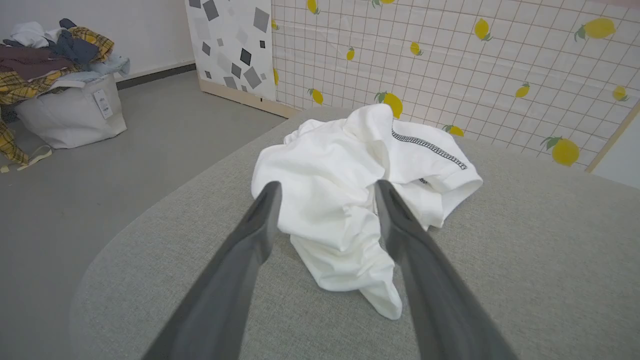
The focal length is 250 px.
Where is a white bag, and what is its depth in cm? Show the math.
Pixel: (63, 116)
Edges: (61, 81), (77, 146)
Size in the image = √((77 − 61)² + (146 − 81)²) = 67 px
Real size ≈ 26.1 cm
Distance from the camera = focal length × real size ÷ size in the image = 250 × 26.1 ÷ 67 = 97.4 cm
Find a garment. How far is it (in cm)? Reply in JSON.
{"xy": [338, 154], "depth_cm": 22.9}
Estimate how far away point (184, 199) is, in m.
0.284
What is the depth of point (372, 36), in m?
0.890
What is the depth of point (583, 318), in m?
0.184
